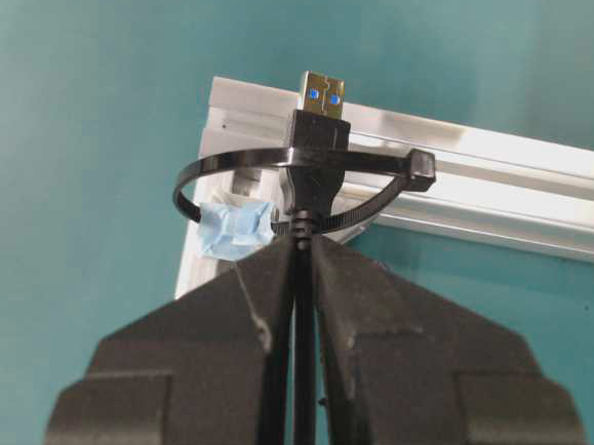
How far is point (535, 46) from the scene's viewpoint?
24.9 cm

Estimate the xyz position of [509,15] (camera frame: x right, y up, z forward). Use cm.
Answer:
(8.0, 7.8, 25.3)

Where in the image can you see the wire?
(317, 142)

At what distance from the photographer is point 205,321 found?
0.088m

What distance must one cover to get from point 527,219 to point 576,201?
0.053 ft

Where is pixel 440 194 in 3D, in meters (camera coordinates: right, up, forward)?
(0.040, 0.008, 0.187)

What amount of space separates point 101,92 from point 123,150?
22 millimetres

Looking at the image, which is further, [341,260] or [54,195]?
[54,195]

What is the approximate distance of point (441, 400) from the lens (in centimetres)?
7.2

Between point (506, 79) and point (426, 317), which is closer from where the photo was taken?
point (426, 317)

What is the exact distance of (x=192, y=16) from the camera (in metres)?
0.233

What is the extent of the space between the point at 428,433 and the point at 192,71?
180 millimetres

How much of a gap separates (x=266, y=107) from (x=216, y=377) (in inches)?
4.91

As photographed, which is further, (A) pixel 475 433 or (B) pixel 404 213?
(B) pixel 404 213

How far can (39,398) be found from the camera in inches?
7.19

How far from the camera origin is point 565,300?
21.4cm

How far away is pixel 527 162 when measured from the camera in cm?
19.5

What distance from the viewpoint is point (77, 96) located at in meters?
0.216
